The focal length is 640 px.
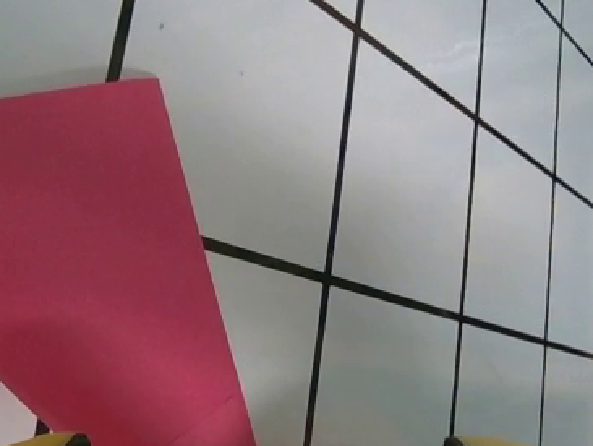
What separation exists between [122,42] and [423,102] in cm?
15.6

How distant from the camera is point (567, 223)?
1.346 feet

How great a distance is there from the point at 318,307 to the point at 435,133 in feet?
0.365

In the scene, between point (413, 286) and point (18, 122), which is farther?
point (413, 286)

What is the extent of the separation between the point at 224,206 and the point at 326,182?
0.051 meters

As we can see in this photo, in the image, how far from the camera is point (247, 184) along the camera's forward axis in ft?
0.683

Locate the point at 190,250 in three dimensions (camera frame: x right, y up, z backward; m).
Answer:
(-0.031, -0.008, -0.187)

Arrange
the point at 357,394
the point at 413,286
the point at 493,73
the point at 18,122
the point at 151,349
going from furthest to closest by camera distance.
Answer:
the point at 493,73 > the point at 413,286 > the point at 357,394 > the point at 151,349 > the point at 18,122

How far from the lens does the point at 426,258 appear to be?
11.25 inches

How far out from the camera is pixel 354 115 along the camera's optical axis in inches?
9.94

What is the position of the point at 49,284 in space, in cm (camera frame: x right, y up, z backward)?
(-6.1, -1.5, -15.4)

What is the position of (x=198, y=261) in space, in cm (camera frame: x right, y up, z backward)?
(-2.9, -1.2, -18.9)

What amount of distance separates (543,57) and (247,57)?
250mm

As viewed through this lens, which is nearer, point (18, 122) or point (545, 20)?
point (18, 122)

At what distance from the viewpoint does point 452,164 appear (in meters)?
0.307

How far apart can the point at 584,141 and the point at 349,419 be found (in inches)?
11.51

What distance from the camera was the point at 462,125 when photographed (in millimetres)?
317

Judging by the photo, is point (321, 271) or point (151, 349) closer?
point (151, 349)

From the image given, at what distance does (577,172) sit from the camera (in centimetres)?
42.9

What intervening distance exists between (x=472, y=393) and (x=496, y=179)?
110mm

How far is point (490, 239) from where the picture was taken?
33.1 cm

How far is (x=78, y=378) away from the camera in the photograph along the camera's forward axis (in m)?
0.159

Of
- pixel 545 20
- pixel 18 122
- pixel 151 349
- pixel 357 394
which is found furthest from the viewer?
pixel 545 20
